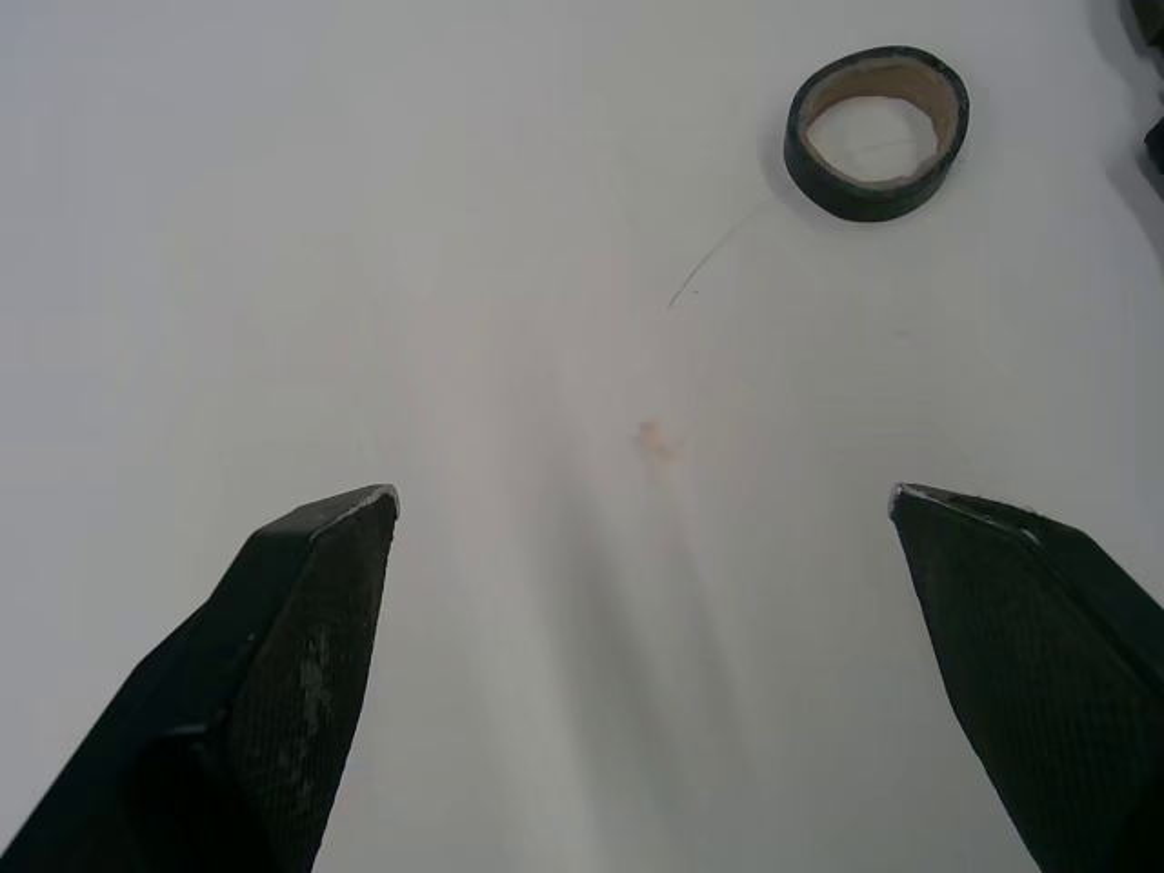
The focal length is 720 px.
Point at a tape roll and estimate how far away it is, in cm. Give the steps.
Location: (875, 131)
Opposite edges: (833, 211), (914, 48)
Size in pixels = √((914 - 833)² + (211 - 48)²) = 182 px
Actual size ≈ 4.4 cm
Depth = focal length · actual size / size in pixels = 720 · 4.4 / 182 = 17.4 cm
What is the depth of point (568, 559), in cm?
17.5
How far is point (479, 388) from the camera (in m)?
0.189
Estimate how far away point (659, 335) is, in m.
0.183
